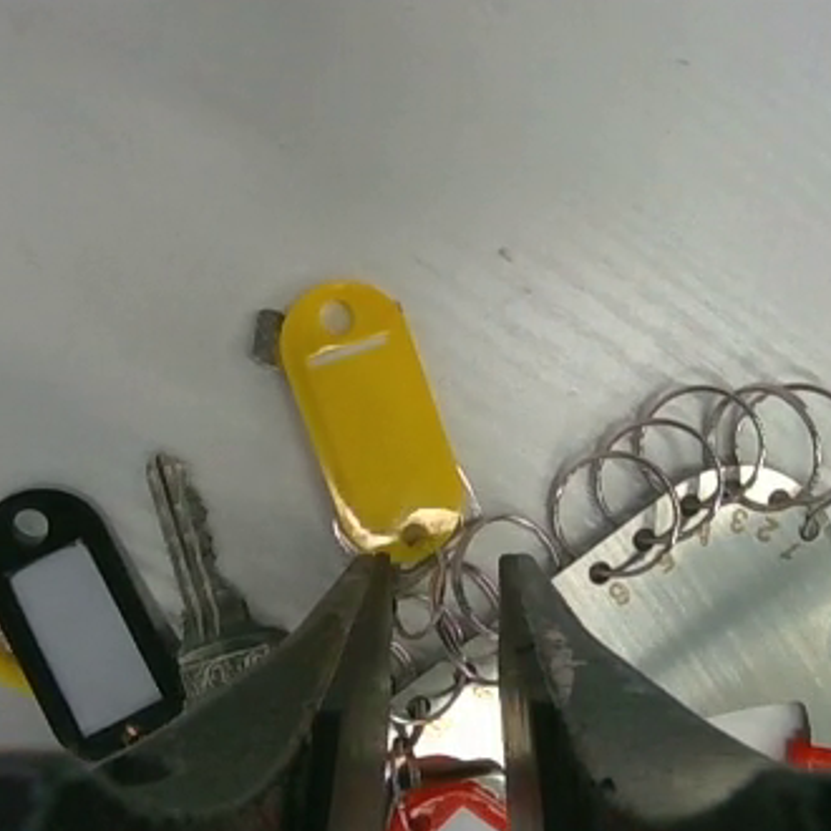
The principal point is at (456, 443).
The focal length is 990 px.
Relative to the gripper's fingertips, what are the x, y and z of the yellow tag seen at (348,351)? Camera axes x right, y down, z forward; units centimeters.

(-1.5, -3.5, 1.5)

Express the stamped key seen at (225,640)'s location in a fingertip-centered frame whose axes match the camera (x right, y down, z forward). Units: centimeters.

(-3.7, 1.5, 1.9)

